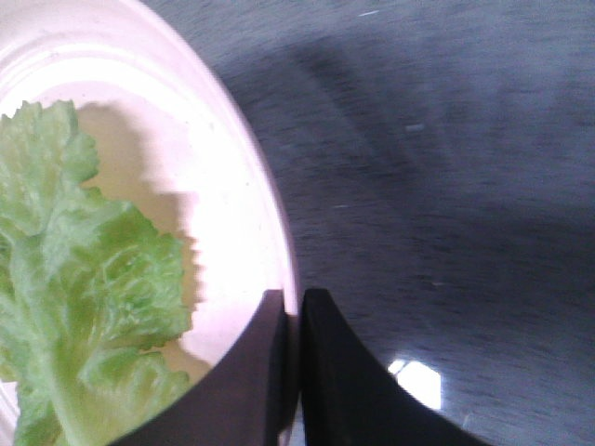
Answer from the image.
Question: Estimate the camera's range to pixel (568, 209). Use a full sentence.
Answer: The distance between the camera and pixel (568, 209) comes out to 20.4 centimeters.

Question: Compare the depth of the leaf located at (85, 280) and pixel (528, 410). Which is farther? Use a full sentence.
Answer: Comparing pixel (528, 410) and the leaf located at (85, 280), the more distant object is pixel (528, 410).

Question: Let me know the depth of pixel (25, 117). Tell me briefly.
Answer: Pixel (25, 117) sits 15.7 centimeters from the camera.

Question: What's the distance to pixel (105, 83) from the camera position? Tell me briefly.
Answer: Along the camera's viewing axis, pixel (105, 83) is 15.8 centimeters out.

Question: How far away does pixel (225, 237) sit from the point where this was shot? Use a full sentence.
Answer: In this image, the depth of pixel (225, 237) is roughly 14.7 centimeters.

